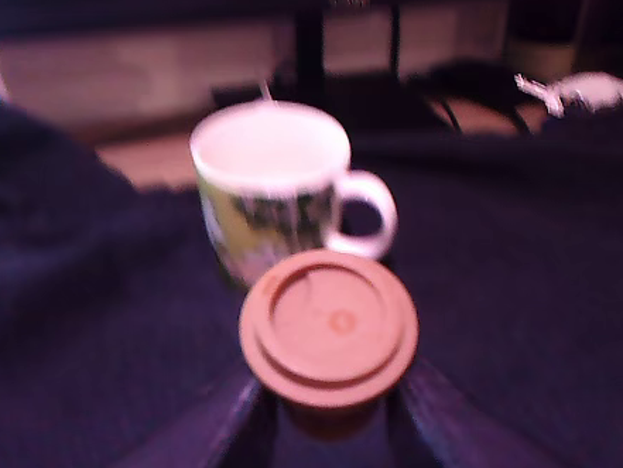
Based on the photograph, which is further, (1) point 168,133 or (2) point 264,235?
(1) point 168,133

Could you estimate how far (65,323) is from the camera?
1.047 feet

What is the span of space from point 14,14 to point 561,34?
466 millimetres

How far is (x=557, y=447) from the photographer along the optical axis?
0.879ft

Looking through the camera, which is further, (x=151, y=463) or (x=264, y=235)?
(x=264, y=235)

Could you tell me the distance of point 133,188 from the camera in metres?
0.425

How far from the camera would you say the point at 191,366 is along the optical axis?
303mm

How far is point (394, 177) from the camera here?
430mm

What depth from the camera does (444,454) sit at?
8.3 cm

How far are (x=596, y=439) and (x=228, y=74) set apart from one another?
17.62 inches

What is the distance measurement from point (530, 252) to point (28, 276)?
0.890 ft

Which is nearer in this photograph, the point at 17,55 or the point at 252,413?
the point at 252,413

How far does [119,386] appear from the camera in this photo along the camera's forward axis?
0.292 meters

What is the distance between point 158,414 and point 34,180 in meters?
0.203

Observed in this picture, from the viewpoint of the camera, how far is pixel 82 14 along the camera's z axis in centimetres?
41.4

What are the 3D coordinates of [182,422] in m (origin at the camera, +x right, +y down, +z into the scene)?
(-0.018, 0.027, 0.093)

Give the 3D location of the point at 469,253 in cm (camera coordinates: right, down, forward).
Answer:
(9.2, 1.1, 37.3)

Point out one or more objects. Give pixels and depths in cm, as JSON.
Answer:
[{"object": "capsule", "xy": [328, 328], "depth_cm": 10.1}, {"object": "mug", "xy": [270, 190], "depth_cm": 30.2}]
